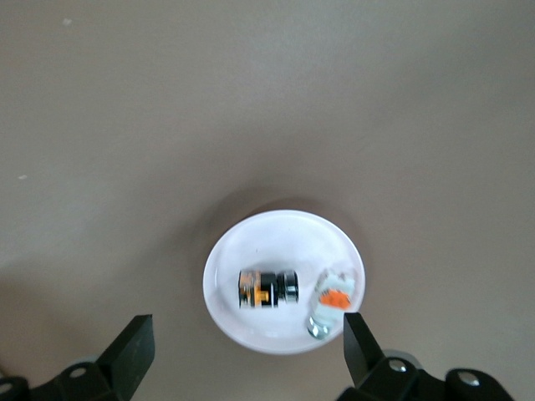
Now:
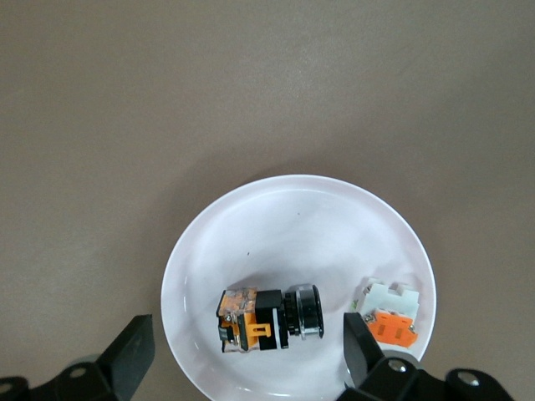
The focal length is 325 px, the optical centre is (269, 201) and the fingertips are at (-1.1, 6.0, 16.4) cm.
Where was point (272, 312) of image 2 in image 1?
[270, 286]
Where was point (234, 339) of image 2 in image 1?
[246, 300]
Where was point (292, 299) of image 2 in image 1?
[281, 279]
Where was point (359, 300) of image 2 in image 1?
[320, 282]
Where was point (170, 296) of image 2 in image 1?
[208, 274]
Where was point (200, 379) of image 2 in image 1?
[223, 324]
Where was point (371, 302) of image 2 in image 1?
[327, 284]
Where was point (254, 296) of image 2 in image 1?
[259, 277]
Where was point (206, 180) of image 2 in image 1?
[232, 206]
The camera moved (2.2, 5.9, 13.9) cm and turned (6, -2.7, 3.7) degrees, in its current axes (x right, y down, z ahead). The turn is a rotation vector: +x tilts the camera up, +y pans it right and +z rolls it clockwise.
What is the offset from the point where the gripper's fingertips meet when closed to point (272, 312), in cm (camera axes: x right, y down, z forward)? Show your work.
Match in image 1: (270, 286)
Lens distortion: small, but there's too little parallax to triangulate reliably
Depth ≈ 20.1 cm
Right of the camera = (x - centre x) × depth / focal length = (272 - 269) × 20.1 / 325 = 0.2 cm
Down from the camera = (y - centre y) × depth / focal length = (312 - 201) × 20.1 / 325 = 6.9 cm
Offset = (right, down, depth) - fingertips = (0.2, 6.9, 20.1) - (-1.1, 6.0, 16.4) = (1.3, 0.9, 3.7) cm
Would the fingertips close on that exact spot? no
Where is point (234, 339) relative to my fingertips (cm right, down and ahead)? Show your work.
Match in image 1: (246, 300)
Lens distortion: small
With the camera's turn undone = (246, 300) rotated by (-6, 2.7, -3.7) degrees = (269, 339)
Shift in x = 269 - 234 = 35 px
Pixels from centre = 269 - 269 = 0 px
Depth = (focal length × move right - pixels from centre × move ahead) / shift = (325 × 2.2 - 0 × 13.9) / 35 = (715 - 0) / 35 = 715 / 35 = 20.4 cm
Right of the camera = (x - centre x) × depth / focal length = (234 - 269) × 20.4 / 325 = -2.2 cm
Down from the camera = (y - centre y) × depth / focal length = (339 - 201) × 20.4 / 325 = 8.7 cm
Offset = (right, down, depth) - fingertips = (-2.2, 8.7, 20.4) - (-1.1, 6.0, 16.4) = (-1.1, 2.7, 4.0) cm
Would the fingertips close on that exact spot? no
